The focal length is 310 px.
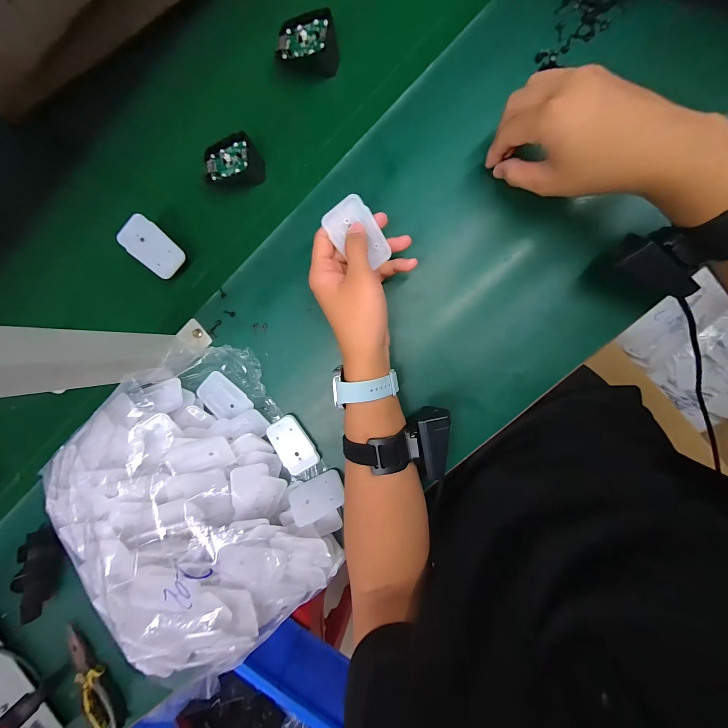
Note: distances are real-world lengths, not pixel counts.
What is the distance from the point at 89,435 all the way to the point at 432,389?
38.2cm

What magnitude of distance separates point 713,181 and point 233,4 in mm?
545

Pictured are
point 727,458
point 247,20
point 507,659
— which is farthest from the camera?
point 727,458

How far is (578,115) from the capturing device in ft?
0.759

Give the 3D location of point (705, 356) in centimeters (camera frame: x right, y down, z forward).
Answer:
(81.8, -1.8, 73.6)

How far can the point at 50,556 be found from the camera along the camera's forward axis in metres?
0.421

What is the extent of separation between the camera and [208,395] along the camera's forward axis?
387 millimetres

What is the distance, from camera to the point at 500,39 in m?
0.317

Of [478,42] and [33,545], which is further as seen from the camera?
[33,545]

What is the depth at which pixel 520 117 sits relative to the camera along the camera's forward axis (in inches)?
10.04

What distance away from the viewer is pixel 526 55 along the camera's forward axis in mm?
319

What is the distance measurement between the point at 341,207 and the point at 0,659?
775 mm

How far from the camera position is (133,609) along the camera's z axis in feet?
1.062

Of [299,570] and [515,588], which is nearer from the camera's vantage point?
[515,588]

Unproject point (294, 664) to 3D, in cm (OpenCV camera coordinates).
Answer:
(-13.9, 59.9, 61.2)

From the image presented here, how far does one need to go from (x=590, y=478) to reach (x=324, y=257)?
1.187 feet

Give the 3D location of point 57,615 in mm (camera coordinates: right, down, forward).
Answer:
(-446, 365, 448)

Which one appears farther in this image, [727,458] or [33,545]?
[727,458]

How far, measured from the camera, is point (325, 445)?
38.0 centimetres

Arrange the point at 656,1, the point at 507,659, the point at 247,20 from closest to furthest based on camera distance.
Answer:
the point at 507,659
the point at 656,1
the point at 247,20

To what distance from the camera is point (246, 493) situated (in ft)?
1.189

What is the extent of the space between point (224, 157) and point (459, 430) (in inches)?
16.34
